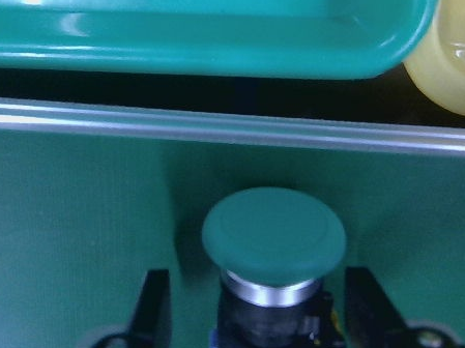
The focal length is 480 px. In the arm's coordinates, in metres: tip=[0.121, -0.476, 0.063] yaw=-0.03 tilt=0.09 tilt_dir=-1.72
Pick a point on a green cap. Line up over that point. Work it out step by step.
Green cap: at (274, 236)
Going straight down, the gripper lands at: (256, 293)
Error right in the image ≈ 0.004 m
Error up in the image ≈ 0.029 m
Image right, in the arm's axes = (cos(yaw), sin(yaw)) = (cos(-0.03), sin(-0.03)) = (1.000, -0.030)
Image up, in the arm's axes = (-sin(yaw), cos(yaw)) = (0.030, 1.000)
Move = error right × image right + error up × image up = 0.004 × (1.000, -0.030) + 0.029 × (0.030, 1.000) = (0.005, 0.029) m
Goal = tip + move = (0.121, -0.476) + (0.005, 0.029) = (0.126, -0.447) m
Length of the move = √(0.005² + 0.029²) = 0.029 m
Already lined up (within 0.02 m)? 0.029 ≥ 0.02, so no
